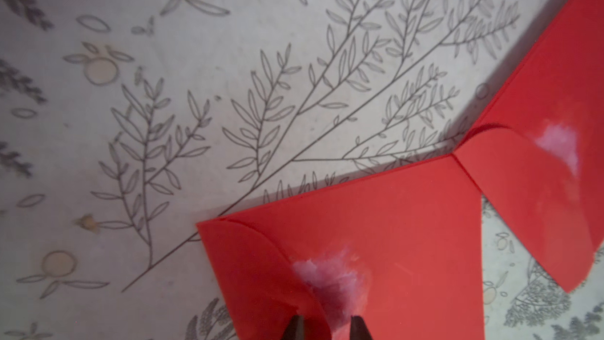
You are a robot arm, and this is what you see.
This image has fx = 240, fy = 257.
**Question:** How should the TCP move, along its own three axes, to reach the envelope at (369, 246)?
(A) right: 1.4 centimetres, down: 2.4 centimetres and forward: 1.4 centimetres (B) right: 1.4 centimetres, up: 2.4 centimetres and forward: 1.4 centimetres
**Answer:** (B)

